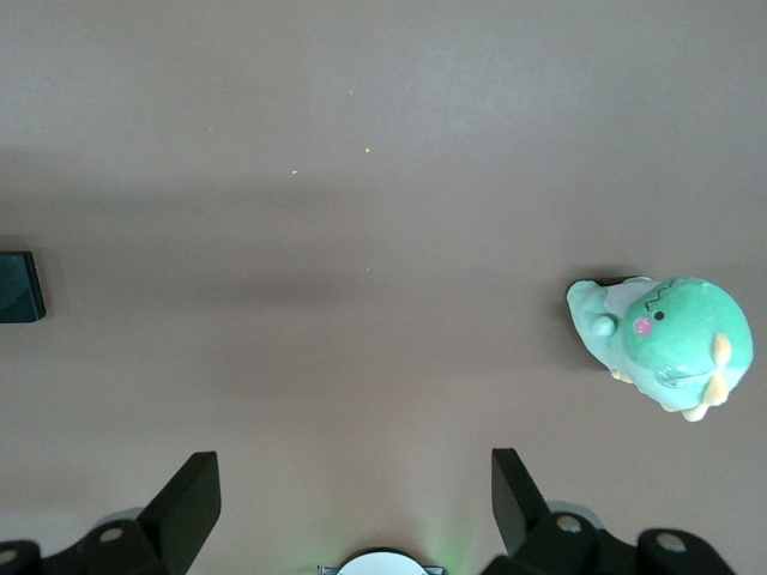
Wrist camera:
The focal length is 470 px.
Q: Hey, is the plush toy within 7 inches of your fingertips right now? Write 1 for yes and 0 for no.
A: 0
